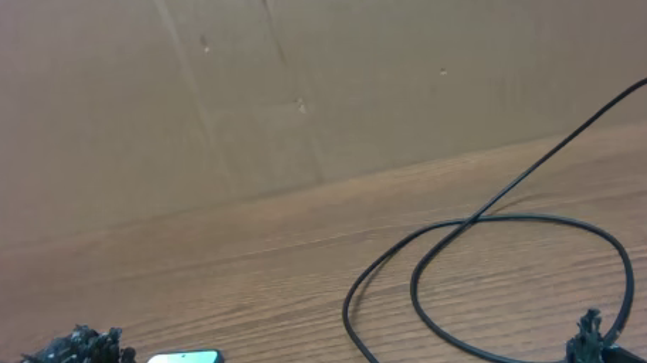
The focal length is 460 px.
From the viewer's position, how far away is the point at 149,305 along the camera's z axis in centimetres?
51.5

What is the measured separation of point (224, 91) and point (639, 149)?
51.2 centimetres

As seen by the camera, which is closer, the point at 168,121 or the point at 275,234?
the point at 275,234

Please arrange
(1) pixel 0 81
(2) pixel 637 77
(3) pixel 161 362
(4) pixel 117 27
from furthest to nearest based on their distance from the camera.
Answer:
(1) pixel 0 81 → (4) pixel 117 27 → (2) pixel 637 77 → (3) pixel 161 362

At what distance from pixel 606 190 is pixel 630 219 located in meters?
0.054

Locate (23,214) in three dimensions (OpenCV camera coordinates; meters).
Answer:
(-0.514, 0.057, 0.809)

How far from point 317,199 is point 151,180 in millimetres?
280

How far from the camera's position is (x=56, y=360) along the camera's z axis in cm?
7.6

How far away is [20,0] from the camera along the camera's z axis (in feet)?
2.108

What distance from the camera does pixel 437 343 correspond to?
0.334 m

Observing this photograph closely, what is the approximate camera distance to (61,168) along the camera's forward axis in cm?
75.0

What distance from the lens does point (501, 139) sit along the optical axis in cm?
59.2

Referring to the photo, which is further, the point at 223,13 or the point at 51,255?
the point at 51,255

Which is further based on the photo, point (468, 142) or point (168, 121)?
point (168, 121)

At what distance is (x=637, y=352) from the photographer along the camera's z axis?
27.5 cm

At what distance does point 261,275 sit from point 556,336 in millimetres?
294

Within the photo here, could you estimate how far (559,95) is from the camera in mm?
554

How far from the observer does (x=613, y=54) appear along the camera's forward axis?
0.521 meters

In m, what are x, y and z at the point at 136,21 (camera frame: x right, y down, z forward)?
(-0.248, -0.213, 0.624)

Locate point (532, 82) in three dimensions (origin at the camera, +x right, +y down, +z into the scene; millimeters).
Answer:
(258, -121, 554)

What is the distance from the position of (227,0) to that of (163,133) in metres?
0.219

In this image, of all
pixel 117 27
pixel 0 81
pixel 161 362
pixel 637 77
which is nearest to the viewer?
pixel 161 362

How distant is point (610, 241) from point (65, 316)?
1.908ft
